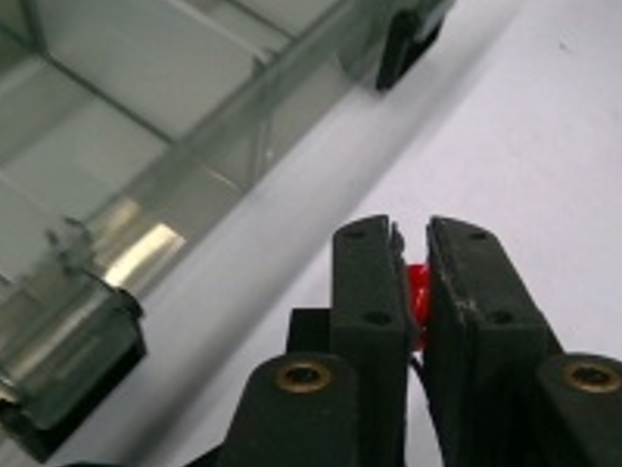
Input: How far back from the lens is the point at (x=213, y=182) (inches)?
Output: 5.3 inches
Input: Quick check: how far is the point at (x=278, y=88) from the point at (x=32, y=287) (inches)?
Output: 2.4 inches
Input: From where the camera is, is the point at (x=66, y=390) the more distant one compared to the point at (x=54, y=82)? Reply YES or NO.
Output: NO
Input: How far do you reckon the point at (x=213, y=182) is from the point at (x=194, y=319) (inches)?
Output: 1.2 inches
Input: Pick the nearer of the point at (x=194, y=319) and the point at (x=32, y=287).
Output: The point at (x=32, y=287)
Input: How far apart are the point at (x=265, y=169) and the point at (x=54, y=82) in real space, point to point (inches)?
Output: 2.2 inches
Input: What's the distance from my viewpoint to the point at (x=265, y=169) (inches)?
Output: 6.3 inches
